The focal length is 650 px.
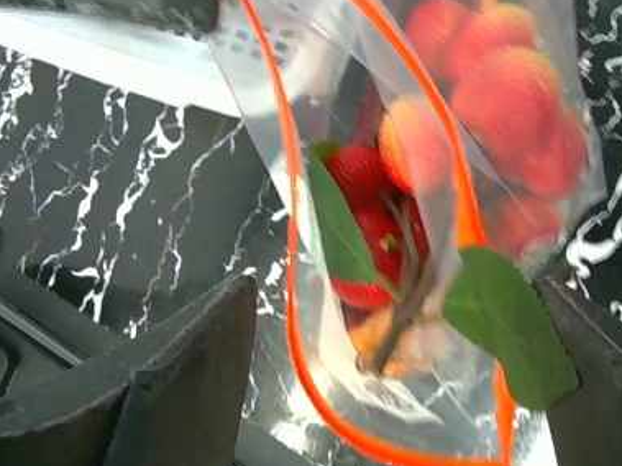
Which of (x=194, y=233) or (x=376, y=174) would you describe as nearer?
(x=376, y=174)

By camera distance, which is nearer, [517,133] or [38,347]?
[517,133]

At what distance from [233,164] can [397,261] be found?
0.694 feet

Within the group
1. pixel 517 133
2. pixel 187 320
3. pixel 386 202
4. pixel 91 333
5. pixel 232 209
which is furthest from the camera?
pixel 91 333

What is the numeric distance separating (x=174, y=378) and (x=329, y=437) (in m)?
0.303

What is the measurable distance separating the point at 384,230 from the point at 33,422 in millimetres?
183

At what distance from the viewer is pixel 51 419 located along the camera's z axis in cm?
7.5

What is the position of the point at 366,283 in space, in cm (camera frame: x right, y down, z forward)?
(2.1, 1.8, 23.9)

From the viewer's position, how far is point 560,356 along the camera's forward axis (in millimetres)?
120

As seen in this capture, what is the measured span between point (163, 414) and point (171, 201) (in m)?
0.359

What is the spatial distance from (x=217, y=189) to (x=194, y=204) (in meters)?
0.019

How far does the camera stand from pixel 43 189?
0.492m

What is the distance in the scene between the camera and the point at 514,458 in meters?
0.339

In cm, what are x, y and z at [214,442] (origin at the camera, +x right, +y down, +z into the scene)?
(-1.7, 3.8, 12.2)

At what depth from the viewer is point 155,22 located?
149 millimetres

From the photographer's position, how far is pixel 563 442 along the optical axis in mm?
118

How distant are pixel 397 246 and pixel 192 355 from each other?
0.471ft

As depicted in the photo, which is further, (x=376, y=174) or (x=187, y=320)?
(x=376, y=174)

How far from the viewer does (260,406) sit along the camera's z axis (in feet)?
1.328

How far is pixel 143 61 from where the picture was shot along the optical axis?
0.333 metres

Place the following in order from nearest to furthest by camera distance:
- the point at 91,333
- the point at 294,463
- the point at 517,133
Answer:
the point at 517,133
the point at 294,463
the point at 91,333

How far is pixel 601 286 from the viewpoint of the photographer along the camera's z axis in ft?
1.074

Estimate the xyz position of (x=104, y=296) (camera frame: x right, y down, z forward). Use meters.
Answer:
(-0.139, 0.042, 0.461)
